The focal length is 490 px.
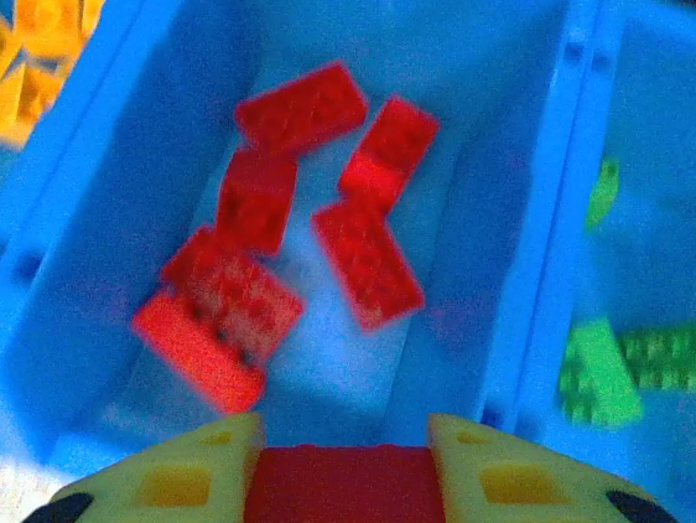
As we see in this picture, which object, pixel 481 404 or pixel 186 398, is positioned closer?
pixel 481 404

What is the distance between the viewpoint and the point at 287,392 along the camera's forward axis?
0.241 m

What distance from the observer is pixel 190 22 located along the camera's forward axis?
0.173 m

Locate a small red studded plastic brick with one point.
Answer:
(343,503)

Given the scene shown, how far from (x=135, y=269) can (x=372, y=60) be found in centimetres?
15.5

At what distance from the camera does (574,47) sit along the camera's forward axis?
177mm

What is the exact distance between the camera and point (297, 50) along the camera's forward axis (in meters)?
0.258

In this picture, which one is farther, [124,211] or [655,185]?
[655,185]

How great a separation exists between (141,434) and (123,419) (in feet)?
0.059

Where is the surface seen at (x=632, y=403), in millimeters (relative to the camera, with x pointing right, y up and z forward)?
(132, -66, 226)

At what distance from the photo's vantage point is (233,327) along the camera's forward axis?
0.221 metres

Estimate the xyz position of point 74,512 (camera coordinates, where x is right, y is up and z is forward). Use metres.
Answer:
(-0.033, -0.031, 0.058)

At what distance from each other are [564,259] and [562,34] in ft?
0.284

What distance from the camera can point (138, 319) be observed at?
0.211 m

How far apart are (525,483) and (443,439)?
0.045 ft

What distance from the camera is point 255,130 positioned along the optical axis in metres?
0.248

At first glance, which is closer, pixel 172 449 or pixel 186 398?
pixel 172 449

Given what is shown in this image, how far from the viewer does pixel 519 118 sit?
194 millimetres
